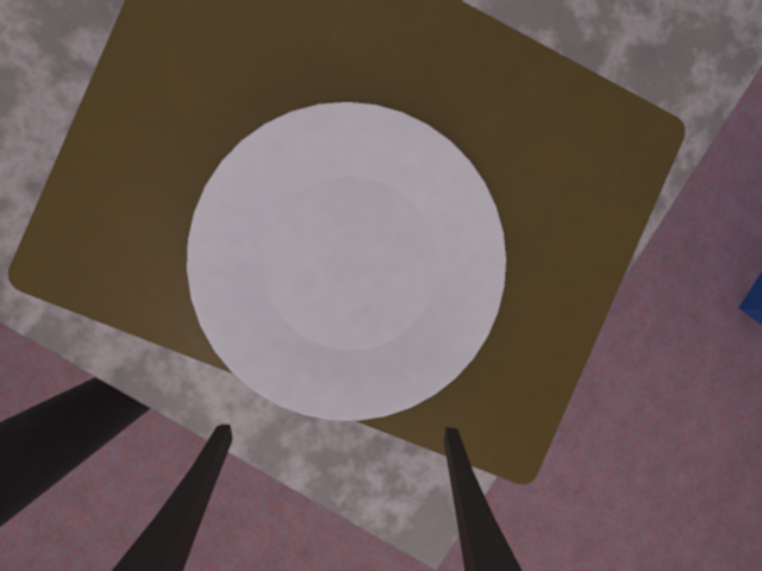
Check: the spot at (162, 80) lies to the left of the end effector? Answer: yes
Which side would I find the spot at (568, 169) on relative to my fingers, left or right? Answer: right
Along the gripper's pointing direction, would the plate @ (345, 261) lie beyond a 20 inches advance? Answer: no
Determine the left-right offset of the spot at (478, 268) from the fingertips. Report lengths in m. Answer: right 0.100 metres
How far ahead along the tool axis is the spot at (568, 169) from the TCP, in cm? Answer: around 31.3 centimetres
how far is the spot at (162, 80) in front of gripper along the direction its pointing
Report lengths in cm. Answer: around 30.3 centimetres
